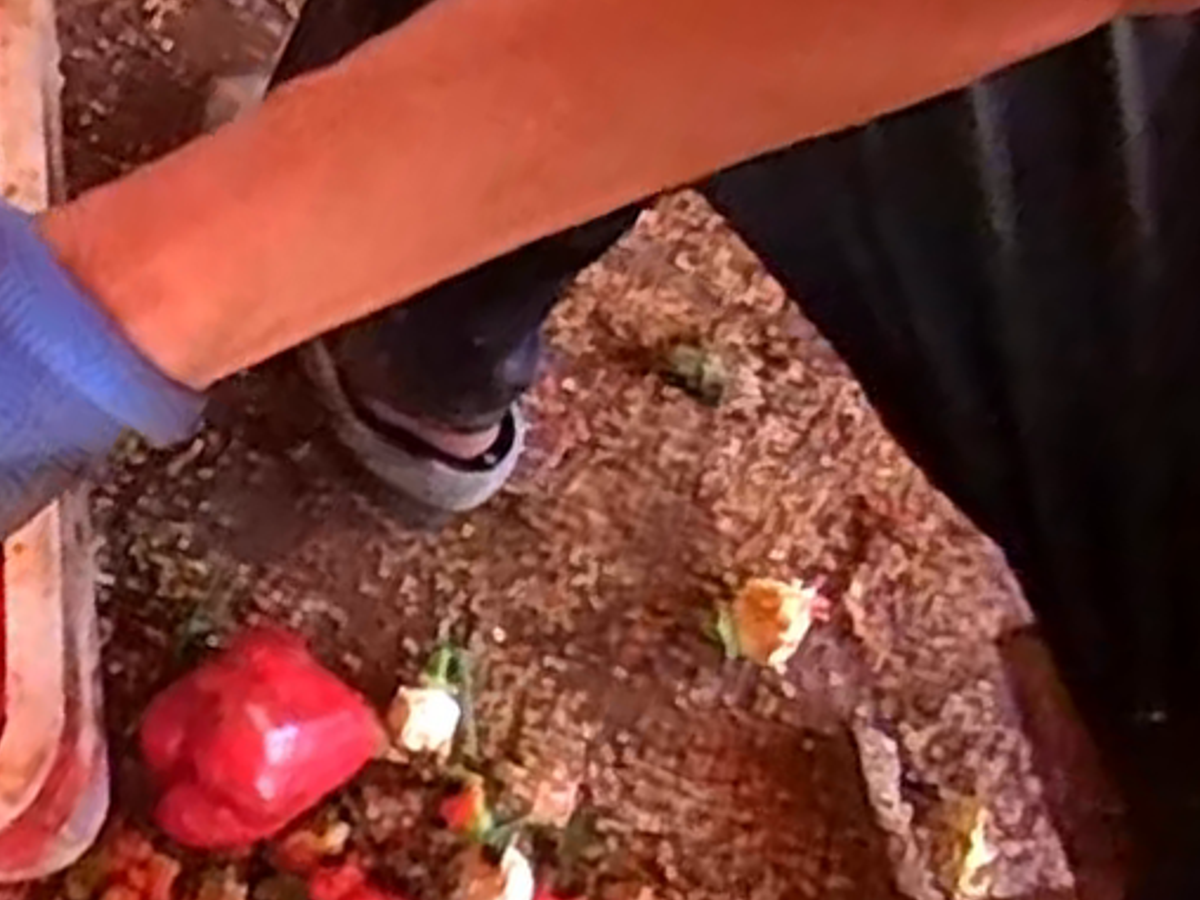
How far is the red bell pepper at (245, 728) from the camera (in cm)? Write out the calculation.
Edges: (156, 825), (349, 684)
True size: about 11.1 cm
Size in pixels = sqrt((349 - 156)^2 + (825 - 684)^2) = 239 px
Focal length: about 1570 px
Depth = focal length * true size / size in pixels = 1570 * 11.1 / 239 = 72.9 cm
